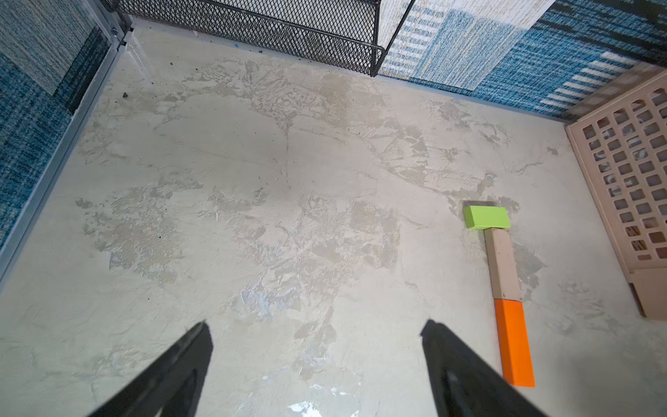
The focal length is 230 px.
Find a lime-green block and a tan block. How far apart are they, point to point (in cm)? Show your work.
Lime-green block: at (483, 216), depth ≈ 33.5 cm
Tan block: at (505, 288), depth ≈ 30.9 cm
Offset across the image ≈ 9.0 cm
Depth offset = 33.5 - 30.9 = 2.6 cm
Total distance = √(offset across the image² + depth offset²) = √(9.0² + 2.6²) = 9.4 cm
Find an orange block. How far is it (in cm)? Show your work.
Position in the image: (512, 333)
Edge pixels: (499, 345), (528, 340)
Size in the image = √((528 - 499)² + (345 - 340)²) = 29 px
Physical size ≈ 3.4 cm
Depth = focal length × physical size / size in the image = 230 × 3.4 / 29 = 27.0 cm
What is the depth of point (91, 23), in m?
0.321
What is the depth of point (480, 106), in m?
0.428
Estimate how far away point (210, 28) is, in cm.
35.6
